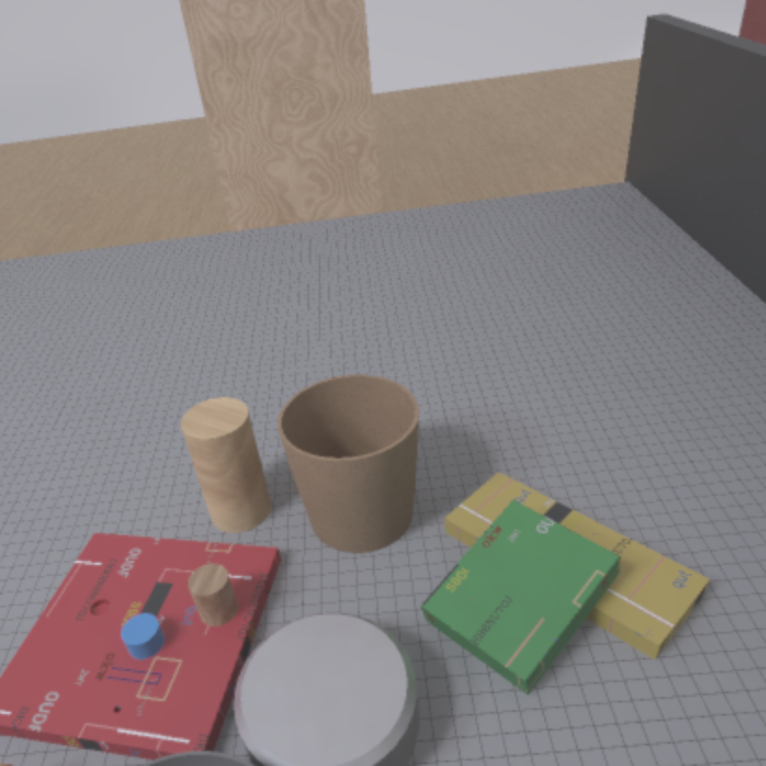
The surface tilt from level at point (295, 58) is 90°.
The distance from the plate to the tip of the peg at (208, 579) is 27 mm.
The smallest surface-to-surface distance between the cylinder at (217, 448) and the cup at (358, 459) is 21 mm.
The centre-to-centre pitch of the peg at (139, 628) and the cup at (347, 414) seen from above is 153 mm.
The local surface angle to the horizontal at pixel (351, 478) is 85°.
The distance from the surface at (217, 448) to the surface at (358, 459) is 91 mm.
